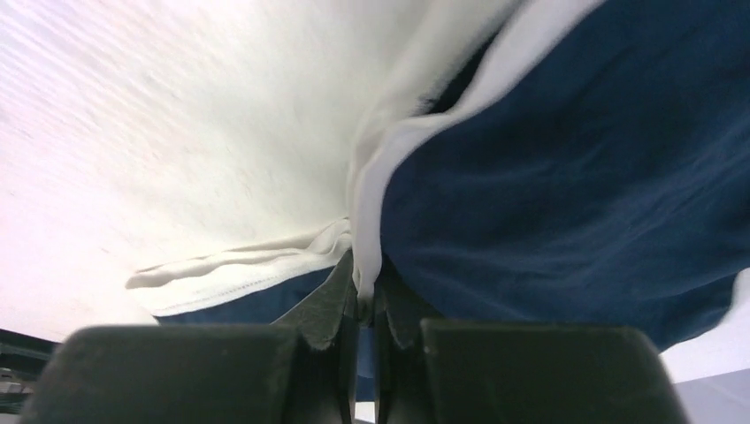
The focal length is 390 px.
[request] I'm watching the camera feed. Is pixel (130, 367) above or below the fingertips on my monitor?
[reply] below
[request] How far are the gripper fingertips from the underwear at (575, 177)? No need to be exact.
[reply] about 8 centimeters
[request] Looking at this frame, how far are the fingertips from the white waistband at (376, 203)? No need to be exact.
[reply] about 3 centimeters
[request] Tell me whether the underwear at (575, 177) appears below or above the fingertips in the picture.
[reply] above
